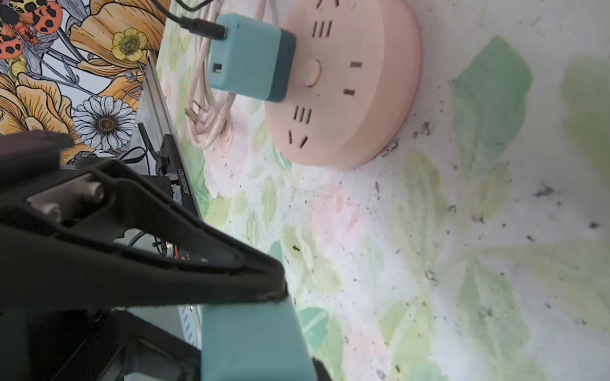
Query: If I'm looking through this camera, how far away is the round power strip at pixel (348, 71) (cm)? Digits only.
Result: 18.1
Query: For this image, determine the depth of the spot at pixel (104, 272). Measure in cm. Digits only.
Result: 8.1
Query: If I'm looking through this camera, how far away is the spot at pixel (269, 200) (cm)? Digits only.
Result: 28.6
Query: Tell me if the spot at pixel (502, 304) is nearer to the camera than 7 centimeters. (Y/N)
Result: N
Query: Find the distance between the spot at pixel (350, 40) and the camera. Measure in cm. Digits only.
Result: 18.0
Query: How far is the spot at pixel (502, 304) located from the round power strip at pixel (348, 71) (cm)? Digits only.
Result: 11.8
